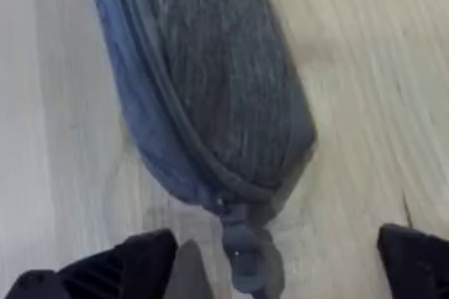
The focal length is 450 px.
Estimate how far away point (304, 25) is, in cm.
23.7
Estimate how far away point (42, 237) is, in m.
0.25
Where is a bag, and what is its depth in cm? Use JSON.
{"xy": [214, 90], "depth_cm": 16.8}
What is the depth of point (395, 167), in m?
0.21
